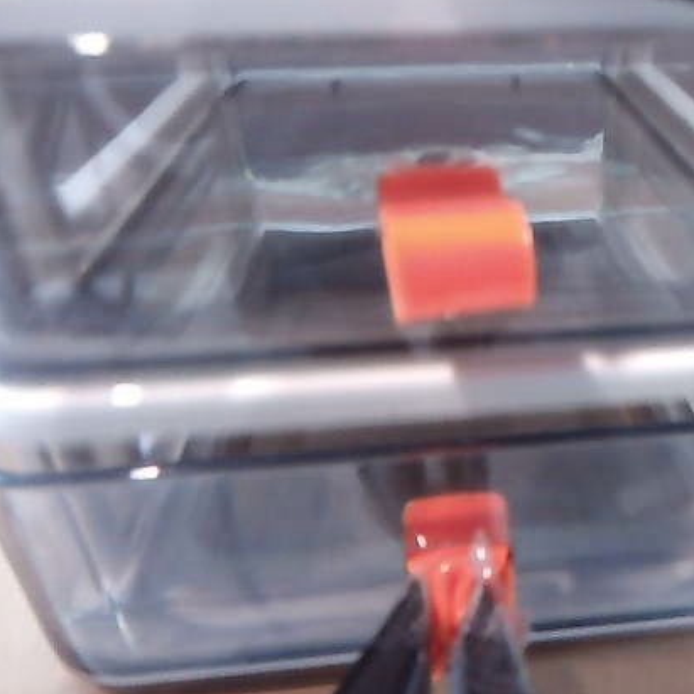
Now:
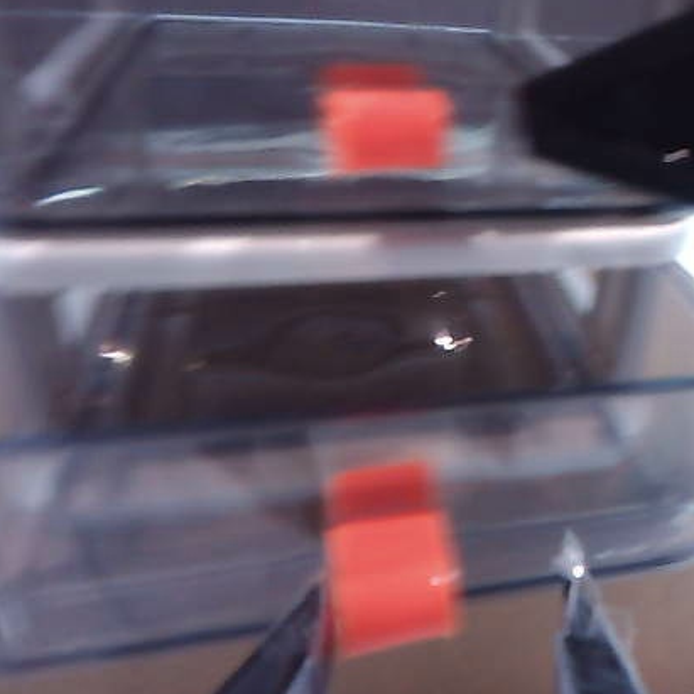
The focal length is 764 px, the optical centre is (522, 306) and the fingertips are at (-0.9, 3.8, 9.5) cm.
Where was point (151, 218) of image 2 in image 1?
[184, 357]
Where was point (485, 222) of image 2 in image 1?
[586, 343]
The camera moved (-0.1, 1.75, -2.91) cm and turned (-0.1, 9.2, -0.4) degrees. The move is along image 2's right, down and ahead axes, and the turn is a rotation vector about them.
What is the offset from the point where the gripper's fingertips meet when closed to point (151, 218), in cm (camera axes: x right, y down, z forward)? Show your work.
Match in image 1: (184, 357)
Lens distortion: small
With the camera's turn undone = (184, 357) rotated by (0.1, -9.2, 0.4) degrees = (24, 357)
Shift in y = 357 - 218 = 139 px
Pixels from centre = 357 - 306 = 51 px
Depth = (focal length * move down - pixels from centre * move ahead) / shift = (764 * 1.75 - 51 * (-2.91)) / 139 = (1337 - (-148.41)) / 139 = 1485.41 / 139 = 10.7 cm
Right of the camera = (x - centre x) * depth / focal length = (151 - 522) * 10.7 / 764 = -5.2 cm
Down from the camera = (y - centre y) * depth / focal length = (218 - 306) * 10.7 / 764 = -1.2 cm
Offset = (right, down, depth) - fingertips = (-5.2, -1.2, 10.7) - (-0.9, 3.8, 9.5) = (-4.3, -5.0, 1.2) cm
Is that point where the fingertips would close? no
